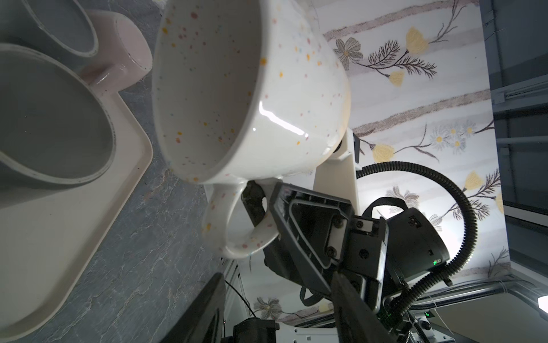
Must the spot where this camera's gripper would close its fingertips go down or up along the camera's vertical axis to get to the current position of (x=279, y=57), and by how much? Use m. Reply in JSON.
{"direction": "up", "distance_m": 0.087}

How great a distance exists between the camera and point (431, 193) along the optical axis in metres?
0.640

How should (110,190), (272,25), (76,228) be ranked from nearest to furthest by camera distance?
1. (272,25)
2. (76,228)
3. (110,190)

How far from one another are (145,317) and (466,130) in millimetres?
928

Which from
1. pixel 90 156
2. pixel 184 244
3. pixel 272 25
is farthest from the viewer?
pixel 184 244

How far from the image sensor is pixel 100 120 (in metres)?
0.138

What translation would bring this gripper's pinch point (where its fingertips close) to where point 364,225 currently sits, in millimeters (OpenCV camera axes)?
(69, -9, 57)

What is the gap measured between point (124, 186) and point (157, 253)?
0.389ft

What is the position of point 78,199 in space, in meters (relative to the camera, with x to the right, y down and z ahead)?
(-0.228, 0.032, 0.218)

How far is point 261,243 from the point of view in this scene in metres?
0.113

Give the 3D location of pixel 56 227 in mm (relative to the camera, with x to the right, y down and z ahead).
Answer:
(-224, 55, 193)

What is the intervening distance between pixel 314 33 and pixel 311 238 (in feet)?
0.393

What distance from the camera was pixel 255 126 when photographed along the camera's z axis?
0.070 meters

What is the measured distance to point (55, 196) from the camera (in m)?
0.197

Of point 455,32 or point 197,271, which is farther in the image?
point 455,32

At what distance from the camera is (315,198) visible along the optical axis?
136mm

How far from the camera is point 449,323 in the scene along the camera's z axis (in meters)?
0.641

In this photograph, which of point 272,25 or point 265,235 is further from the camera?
point 265,235

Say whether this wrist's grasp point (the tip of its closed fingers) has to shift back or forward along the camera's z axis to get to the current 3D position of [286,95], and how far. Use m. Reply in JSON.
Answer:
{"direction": "back", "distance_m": 0.022}

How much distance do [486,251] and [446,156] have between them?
1.118 ft

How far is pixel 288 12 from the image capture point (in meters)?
0.069

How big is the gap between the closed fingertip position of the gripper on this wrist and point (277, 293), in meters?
0.698

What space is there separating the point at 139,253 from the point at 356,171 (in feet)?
1.065

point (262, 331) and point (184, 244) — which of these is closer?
point (262, 331)

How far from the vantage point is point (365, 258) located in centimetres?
14.0

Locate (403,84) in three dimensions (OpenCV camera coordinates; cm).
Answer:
(40.0, -25.3, 61.0)

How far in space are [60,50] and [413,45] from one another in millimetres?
796
